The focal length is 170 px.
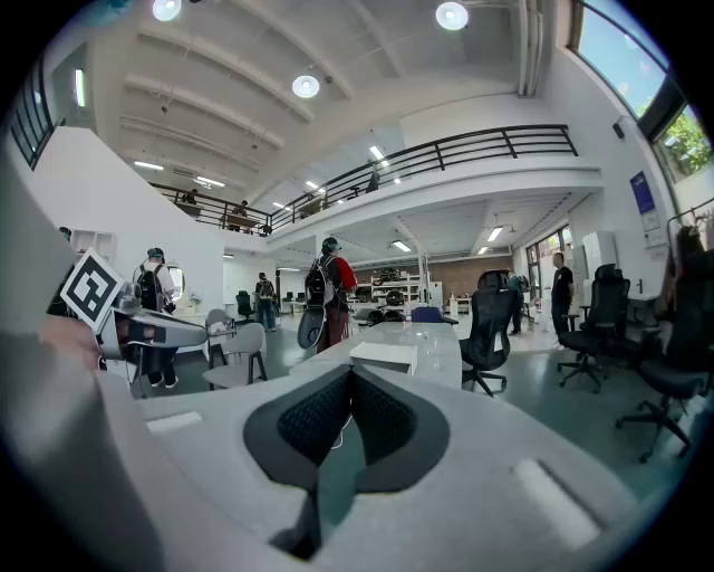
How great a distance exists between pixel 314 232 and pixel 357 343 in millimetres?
3308

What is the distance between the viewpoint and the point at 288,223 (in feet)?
15.82

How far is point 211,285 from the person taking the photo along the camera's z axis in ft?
8.15

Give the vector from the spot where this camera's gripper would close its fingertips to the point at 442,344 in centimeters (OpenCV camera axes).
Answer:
(47.7, 28.0, 72.4)

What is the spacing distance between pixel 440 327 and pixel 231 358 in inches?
130.77

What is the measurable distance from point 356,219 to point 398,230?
4.383ft

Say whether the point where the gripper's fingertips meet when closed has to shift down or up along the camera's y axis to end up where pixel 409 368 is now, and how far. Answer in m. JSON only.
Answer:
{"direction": "down", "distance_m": 0.229}

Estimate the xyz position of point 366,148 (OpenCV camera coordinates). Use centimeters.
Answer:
(32.3, -416.2, 437.0)

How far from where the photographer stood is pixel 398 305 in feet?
9.11

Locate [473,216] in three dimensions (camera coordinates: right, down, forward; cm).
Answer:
(259.2, -148.3, 313.8)

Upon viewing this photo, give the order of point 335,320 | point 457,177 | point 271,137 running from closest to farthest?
point 335,320 < point 457,177 < point 271,137

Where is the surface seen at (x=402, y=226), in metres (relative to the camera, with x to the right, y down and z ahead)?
(1.056, -1.309, 3.677)

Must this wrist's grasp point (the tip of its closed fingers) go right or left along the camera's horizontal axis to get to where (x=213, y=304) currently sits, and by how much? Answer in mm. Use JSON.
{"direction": "left", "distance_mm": 2551}

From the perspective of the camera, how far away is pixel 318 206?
13.310 feet

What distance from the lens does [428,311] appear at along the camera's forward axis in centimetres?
173.9

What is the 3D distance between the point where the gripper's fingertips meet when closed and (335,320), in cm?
157.3

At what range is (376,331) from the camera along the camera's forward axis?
1.26 metres

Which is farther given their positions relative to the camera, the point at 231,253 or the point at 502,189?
the point at 231,253

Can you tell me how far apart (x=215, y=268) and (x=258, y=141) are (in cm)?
477.3

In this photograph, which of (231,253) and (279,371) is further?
(231,253)

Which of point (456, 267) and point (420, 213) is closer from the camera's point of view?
point (420, 213)

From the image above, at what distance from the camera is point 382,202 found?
2816mm

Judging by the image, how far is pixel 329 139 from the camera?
3837 mm

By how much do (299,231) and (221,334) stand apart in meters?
2.89

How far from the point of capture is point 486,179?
6.114 feet

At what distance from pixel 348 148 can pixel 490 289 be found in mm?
5412

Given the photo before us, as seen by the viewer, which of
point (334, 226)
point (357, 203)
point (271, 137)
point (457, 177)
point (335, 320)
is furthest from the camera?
point (271, 137)
